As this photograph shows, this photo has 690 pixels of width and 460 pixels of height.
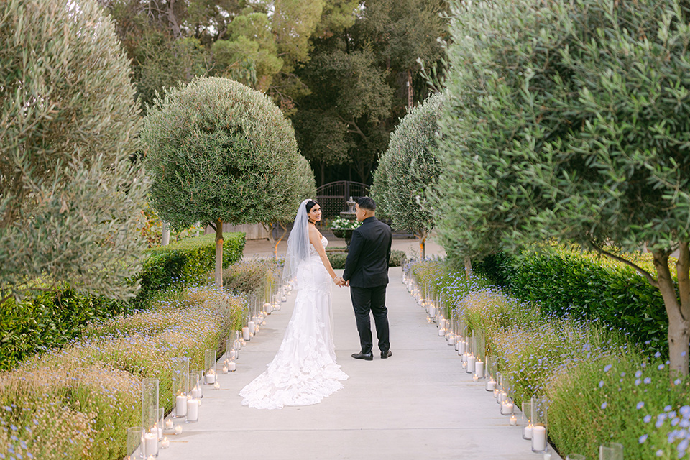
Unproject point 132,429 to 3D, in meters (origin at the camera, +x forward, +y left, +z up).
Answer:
(4.25, 1.50, -1.41)

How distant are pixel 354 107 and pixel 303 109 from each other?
453 cm

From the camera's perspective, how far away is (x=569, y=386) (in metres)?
4.60

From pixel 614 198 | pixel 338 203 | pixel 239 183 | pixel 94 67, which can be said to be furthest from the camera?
pixel 338 203

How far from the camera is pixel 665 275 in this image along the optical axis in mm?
4688

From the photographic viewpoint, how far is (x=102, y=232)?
13.7ft

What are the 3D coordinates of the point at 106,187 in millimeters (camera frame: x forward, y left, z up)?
(4434, 1756, 310)

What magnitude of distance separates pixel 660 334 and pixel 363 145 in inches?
1260

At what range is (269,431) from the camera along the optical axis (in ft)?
17.6

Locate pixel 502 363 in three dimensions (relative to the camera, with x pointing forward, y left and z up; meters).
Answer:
(6.27, -1.65, -1.39)

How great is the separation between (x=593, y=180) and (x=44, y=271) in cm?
368

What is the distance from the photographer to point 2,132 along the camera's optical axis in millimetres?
3936

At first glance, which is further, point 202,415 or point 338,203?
point 338,203

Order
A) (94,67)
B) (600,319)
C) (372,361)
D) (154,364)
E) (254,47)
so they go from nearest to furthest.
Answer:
(94,67) → (154,364) → (600,319) → (372,361) → (254,47)

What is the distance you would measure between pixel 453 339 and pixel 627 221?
18.2 feet

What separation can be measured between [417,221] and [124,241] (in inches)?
395

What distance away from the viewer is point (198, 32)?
31281 millimetres

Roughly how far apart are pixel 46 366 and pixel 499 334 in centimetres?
482

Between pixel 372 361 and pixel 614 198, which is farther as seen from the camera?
pixel 372 361

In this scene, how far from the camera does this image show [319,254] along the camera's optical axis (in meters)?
7.98

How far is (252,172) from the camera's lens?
9945 millimetres

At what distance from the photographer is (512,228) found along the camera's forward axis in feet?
13.5

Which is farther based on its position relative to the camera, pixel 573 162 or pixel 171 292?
pixel 171 292
